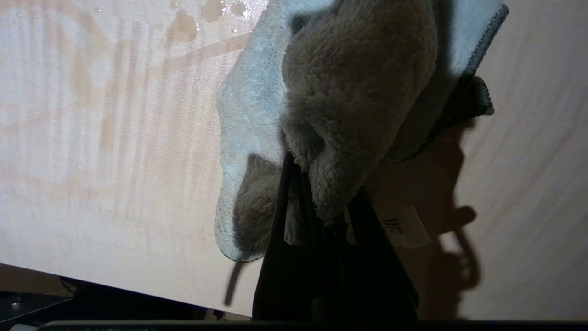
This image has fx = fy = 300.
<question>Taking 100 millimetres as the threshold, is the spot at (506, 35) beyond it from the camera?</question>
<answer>yep</answer>
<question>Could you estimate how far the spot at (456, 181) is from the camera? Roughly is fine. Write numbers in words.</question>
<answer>one hundred eighty-nine millimetres</answer>
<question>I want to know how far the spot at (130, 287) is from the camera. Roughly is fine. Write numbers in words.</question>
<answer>two hundred forty-six millimetres</answer>
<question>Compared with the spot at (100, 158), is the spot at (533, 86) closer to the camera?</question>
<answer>yep</answer>
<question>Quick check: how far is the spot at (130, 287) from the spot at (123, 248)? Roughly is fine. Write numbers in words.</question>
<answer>thirty-nine millimetres</answer>
